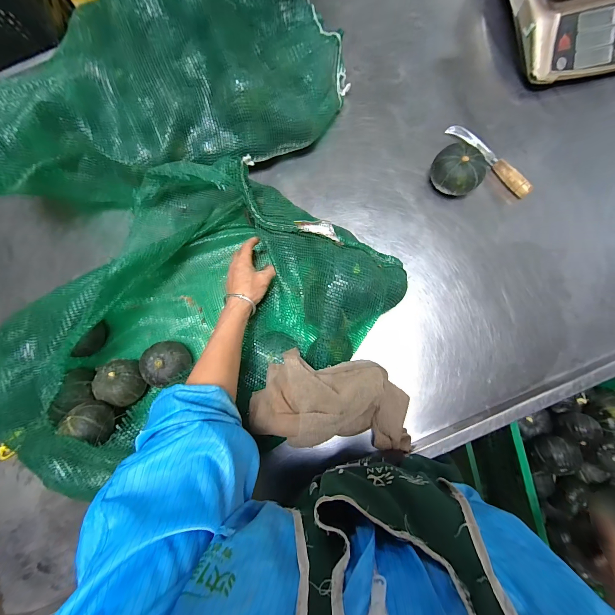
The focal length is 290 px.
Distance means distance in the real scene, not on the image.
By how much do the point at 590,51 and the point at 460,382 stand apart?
683 millimetres

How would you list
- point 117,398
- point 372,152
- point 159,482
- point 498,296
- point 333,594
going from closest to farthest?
1. point 333,594
2. point 159,482
3. point 117,398
4. point 498,296
5. point 372,152

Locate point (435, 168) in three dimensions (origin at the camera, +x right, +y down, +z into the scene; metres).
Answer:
(0.242, -0.264, 0.555)

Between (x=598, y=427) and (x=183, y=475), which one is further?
(x=598, y=427)

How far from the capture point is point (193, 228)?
1.851 ft

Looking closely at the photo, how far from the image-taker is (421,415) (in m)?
0.526

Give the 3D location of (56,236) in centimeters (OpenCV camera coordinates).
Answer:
(-54.9, -15.5, 64.2)

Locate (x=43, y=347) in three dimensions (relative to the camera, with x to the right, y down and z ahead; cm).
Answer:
(-44.4, 6.8, 49.4)

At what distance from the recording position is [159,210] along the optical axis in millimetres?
524

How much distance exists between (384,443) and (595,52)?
837mm

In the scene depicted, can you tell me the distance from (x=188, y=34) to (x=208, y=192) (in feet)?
0.837

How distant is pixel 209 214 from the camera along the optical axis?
22.69 inches

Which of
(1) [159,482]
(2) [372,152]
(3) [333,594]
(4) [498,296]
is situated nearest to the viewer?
(3) [333,594]

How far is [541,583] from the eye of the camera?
0.202m

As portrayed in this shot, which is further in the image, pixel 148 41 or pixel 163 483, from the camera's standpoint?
pixel 148 41

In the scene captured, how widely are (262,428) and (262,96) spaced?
549 millimetres

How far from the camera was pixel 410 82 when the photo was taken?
63.7 cm

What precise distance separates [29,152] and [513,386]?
0.886m

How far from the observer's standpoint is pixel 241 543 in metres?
0.226

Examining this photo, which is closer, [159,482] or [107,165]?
[159,482]

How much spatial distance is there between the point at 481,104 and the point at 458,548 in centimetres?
75.3

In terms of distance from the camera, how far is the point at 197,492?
24.8 centimetres

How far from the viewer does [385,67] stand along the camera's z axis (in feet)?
2.112
